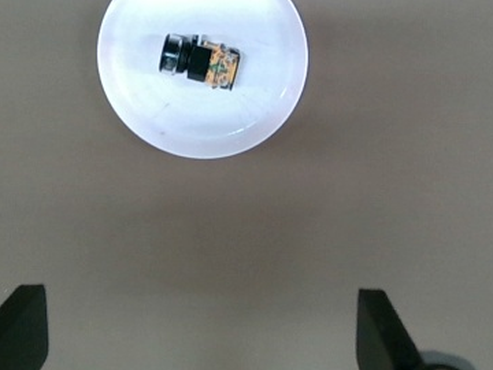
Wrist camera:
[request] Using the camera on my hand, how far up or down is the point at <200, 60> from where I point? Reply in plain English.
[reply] Jog 6.7 cm up.
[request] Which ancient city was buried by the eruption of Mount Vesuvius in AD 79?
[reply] Pompeii was buried by the eruption of Mount Vesuvius in AD 79.
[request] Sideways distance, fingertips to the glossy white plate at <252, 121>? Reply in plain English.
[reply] Looks like 2.4 cm right.
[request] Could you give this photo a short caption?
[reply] A small black and orange item rests on a white plate, with dark gripper fingers at the lower edges of the view.
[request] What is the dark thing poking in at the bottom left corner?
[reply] It looks like one of the gripper's black fingers.
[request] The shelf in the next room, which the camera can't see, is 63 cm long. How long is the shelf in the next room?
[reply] The shelf in the next room is 63 cm long.
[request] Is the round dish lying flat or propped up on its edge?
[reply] The dish is lying flat on the surface.
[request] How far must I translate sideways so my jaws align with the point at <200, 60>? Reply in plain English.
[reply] Something like 2.1 cm left.
